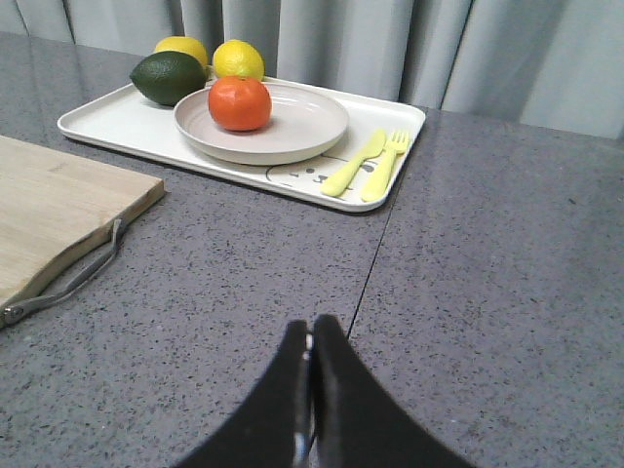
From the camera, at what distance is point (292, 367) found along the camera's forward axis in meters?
0.09

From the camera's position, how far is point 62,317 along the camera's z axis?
325mm

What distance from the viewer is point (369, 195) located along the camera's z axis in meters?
0.46

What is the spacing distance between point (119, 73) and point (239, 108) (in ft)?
0.93

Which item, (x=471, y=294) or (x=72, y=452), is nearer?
(x=72, y=452)

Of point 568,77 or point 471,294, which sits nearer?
point 471,294

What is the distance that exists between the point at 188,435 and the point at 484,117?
0.56 m

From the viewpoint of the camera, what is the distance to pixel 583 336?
0.34 metres

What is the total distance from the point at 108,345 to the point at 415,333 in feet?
0.67

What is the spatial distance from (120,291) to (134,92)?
0.38 meters

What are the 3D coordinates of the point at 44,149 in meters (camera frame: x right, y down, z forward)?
(-0.260, -0.072, 0.476)

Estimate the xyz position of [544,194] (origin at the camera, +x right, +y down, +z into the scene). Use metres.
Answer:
(0.243, -0.029, 0.499)

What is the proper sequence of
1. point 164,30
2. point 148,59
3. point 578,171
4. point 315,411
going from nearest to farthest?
point 315,411
point 578,171
point 148,59
point 164,30

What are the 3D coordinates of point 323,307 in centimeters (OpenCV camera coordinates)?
(1.0, 6.1, 34.6)

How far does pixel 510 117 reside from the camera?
0.69 meters

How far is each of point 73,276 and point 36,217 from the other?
6.9cm

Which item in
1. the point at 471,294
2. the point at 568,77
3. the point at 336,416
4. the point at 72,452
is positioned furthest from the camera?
the point at 568,77

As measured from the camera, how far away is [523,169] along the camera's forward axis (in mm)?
541

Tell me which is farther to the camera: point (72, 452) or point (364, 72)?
point (364, 72)

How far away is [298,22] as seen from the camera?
67.8 centimetres

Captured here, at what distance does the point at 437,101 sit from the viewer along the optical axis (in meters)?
0.68

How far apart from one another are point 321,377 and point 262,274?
0.29m

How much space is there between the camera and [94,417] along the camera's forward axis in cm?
26.8
